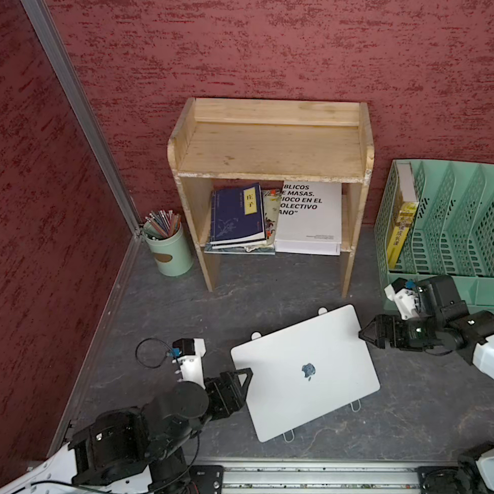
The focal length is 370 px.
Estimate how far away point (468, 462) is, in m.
0.67
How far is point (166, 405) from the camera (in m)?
0.48
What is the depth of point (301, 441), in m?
0.81
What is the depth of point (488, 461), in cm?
63.7
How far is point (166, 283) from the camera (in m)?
1.09
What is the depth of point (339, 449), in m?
0.80
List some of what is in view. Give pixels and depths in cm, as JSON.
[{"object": "yellow book", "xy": [395, 254], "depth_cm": 106.5}, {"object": "green pencil cup", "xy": [177, 261], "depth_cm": 106.7}]
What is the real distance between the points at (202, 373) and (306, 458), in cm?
35.1
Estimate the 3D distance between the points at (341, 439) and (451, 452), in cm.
24.1
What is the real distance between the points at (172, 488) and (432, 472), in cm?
50.9
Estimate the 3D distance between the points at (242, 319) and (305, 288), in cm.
20.3
